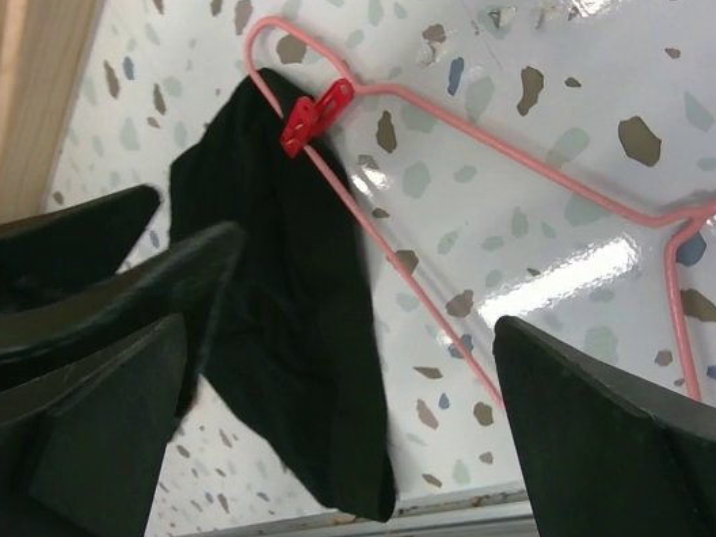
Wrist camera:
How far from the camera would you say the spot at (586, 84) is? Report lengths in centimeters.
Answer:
21.0 cm
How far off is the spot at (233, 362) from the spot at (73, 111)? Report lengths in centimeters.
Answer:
24.9 cm
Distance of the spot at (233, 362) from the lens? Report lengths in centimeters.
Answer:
36.9 cm
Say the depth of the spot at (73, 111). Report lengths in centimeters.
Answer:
42.6 cm
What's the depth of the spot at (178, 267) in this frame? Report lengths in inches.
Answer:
7.5 in
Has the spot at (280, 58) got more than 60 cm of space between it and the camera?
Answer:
No
